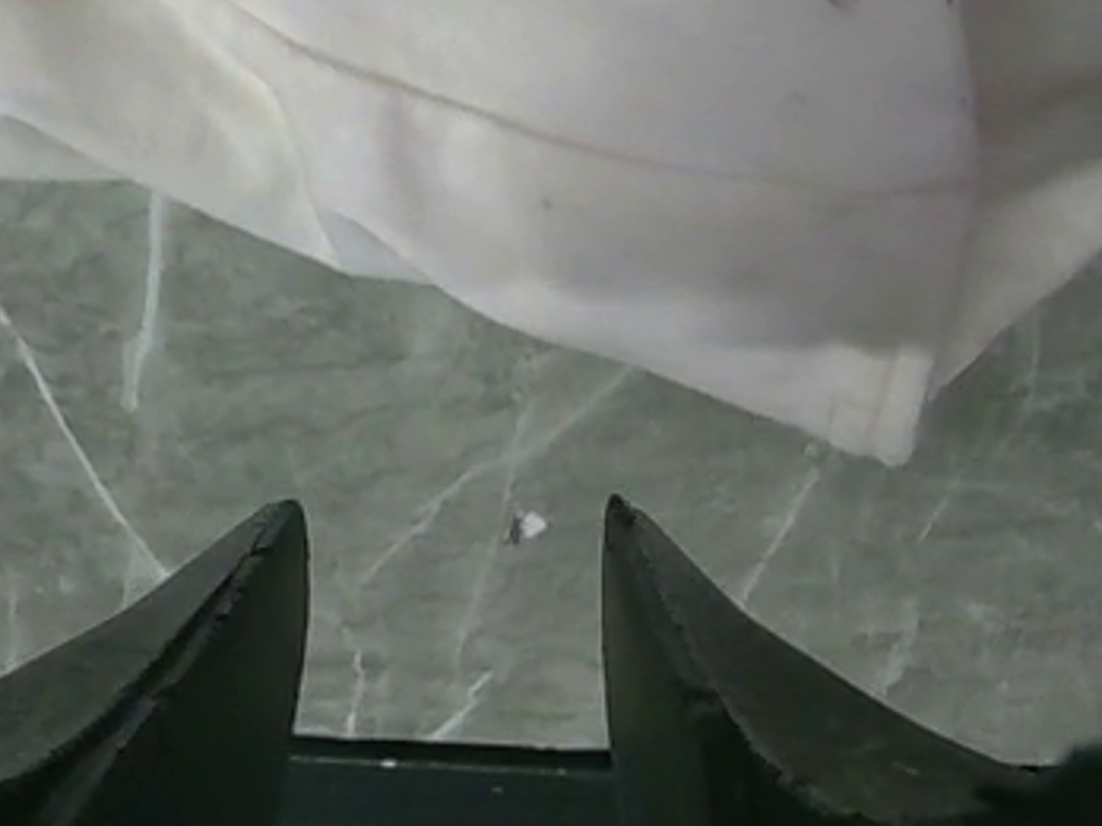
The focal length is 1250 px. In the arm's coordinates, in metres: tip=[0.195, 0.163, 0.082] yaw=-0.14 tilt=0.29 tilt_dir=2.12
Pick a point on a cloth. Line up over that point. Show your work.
Cloth: at (733, 7)
Where the gripper would land: (520, 315)
Offset right in the image ≈ 0.026 m
Offset up in the image ≈ 0.043 m
Image right, in the arm's axes = (cos(yaw), sin(yaw)) = (cos(-0.14), sin(-0.14)) = (0.990, -0.140)
Image up, in the arm's axes = (-sin(yaw), cos(yaw)) = (0.140, 0.990)
Move = offset right × image right + offset up × image up = 0.026 × (0.990, -0.140) + 0.043 × (0.140, 0.990) = (0.032, 0.039) m
Target = tip + move = (0.195, 0.163) + (0.032, 0.039) = (0.227, 0.202) m
Length of the move = √(0.032² + 0.039²) = 0.050 m
Lined up before moving (within 0.02 m)? 0.050 ≥ 0.02, so no
